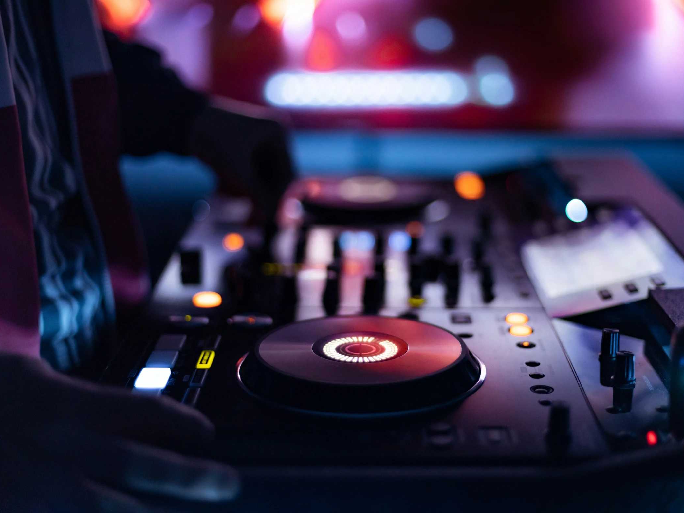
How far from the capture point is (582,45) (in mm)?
1996

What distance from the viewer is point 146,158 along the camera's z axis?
6.87ft

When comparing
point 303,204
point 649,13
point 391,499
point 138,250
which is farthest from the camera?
point 649,13

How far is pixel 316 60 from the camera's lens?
2.10 metres

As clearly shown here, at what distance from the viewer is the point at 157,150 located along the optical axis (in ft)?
4.15

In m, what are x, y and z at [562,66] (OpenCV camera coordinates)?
(0.68, -0.59, 2.02)

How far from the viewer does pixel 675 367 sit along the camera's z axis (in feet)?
1.71

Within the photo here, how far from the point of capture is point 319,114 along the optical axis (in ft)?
7.02

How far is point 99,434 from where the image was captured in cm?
47

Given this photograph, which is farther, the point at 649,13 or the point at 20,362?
the point at 649,13

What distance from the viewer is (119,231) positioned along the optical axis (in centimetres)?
100

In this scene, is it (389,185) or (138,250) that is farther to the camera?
(389,185)

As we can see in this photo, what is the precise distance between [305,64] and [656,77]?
3.59 ft

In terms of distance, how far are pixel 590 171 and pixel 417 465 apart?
111 cm

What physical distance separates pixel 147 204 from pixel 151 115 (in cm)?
108

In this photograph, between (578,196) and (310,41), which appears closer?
(578,196)

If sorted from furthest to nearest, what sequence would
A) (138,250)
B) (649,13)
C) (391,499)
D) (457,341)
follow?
(649,13) > (138,250) > (457,341) > (391,499)

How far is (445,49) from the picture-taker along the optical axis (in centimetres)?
205

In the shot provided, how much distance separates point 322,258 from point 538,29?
4.41 feet

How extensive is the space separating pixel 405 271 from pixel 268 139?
0.41 meters

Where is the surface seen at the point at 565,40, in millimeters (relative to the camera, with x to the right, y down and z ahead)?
(684, -662, 2001)

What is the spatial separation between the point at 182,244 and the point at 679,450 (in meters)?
0.85

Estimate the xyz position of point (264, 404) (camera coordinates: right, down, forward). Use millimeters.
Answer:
(-68, 129, 577)
